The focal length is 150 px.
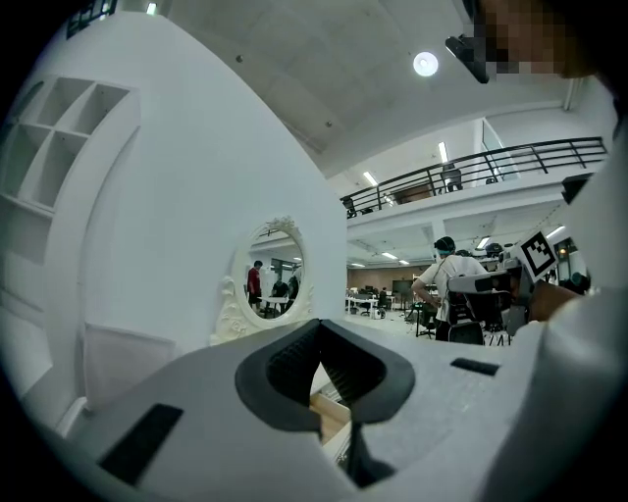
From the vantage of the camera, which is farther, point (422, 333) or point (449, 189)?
point (422, 333)

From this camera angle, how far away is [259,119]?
3.026 feet

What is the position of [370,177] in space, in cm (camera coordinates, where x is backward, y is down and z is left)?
(-546.6, -287.7, -218.0)

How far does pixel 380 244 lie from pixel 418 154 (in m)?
3.44

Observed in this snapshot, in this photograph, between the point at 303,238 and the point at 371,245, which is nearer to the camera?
the point at 303,238

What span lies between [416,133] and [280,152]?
4136 millimetres

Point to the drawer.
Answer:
[332, 413]

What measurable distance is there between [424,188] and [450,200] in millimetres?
851

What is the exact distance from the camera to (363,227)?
361.1 centimetres

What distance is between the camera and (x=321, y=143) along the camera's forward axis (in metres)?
4.63

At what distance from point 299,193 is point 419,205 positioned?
2.62m

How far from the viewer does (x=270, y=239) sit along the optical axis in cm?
91.9

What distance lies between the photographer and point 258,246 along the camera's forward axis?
85.1cm

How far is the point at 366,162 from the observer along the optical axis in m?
4.74

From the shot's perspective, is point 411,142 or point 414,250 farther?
point 414,250

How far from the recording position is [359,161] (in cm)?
414.2

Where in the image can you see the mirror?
[272, 270]

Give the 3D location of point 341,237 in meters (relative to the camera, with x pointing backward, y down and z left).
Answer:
(-1.548, -0.117, -0.269)

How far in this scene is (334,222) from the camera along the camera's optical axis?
4.857ft
